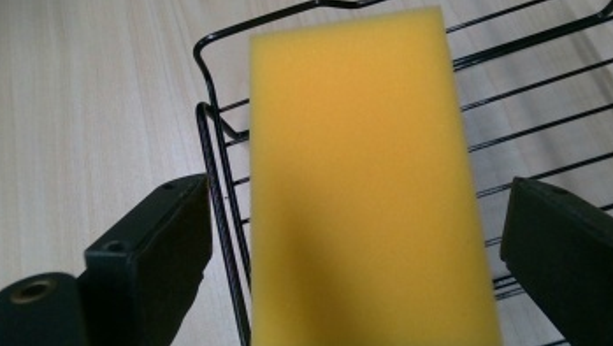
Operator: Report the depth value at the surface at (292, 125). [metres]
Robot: 0.126
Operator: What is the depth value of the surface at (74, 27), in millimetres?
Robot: 251
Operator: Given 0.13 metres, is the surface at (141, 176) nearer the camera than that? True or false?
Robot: false
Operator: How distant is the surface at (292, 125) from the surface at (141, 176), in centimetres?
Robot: 12.2
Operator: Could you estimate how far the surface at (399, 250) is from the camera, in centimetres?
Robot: 10.9
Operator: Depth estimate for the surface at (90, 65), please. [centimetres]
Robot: 23.9
